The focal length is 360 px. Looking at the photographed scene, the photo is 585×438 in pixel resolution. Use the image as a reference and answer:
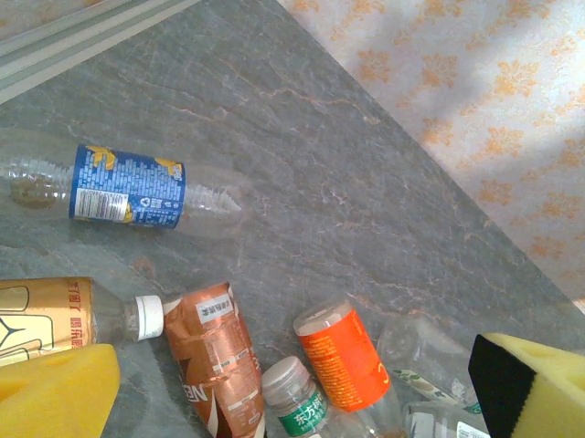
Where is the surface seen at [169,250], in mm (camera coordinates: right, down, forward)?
(-105, 27, 319)

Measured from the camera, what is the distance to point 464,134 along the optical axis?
21.45 inches

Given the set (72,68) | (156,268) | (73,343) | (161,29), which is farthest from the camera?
(161,29)

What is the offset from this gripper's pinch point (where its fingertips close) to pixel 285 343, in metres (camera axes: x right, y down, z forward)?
(-0.004, 0.084, 0.249)

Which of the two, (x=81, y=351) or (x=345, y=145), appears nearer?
(x=81, y=351)

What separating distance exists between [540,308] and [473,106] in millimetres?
362

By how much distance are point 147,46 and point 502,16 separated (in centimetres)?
41.5

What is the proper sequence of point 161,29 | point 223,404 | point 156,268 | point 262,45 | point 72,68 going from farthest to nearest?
point 262,45 → point 161,29 → point 72,68 → point 156,268 → point 223,404

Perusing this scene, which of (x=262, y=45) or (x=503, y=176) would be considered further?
(x=503, y=176)

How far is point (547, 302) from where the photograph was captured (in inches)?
24.34

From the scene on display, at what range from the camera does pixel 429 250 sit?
1.652ft

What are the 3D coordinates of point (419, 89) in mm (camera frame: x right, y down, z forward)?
(194, -193, 531)

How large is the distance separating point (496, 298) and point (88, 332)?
552 millimetres

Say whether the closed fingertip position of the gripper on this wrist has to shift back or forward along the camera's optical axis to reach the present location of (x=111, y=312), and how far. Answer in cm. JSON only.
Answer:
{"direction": "forward", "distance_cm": 13.9}

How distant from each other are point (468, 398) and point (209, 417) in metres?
0.281

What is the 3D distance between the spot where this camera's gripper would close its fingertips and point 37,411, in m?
0.055

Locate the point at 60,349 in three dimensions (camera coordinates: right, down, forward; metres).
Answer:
(-0.130, 0.074, 0.204)

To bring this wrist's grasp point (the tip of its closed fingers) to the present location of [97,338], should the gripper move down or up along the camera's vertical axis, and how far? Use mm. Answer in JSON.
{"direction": "down", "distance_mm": 38}

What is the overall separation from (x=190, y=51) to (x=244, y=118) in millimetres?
99

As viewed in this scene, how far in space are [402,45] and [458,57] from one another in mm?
77

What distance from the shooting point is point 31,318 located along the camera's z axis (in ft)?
0.653

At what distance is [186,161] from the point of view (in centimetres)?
35.9

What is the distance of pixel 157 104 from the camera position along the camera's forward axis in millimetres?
366

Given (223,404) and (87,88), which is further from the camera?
(87,88)

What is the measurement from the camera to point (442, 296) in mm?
483

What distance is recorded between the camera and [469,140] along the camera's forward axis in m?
0.547

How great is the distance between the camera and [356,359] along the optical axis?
0.306m
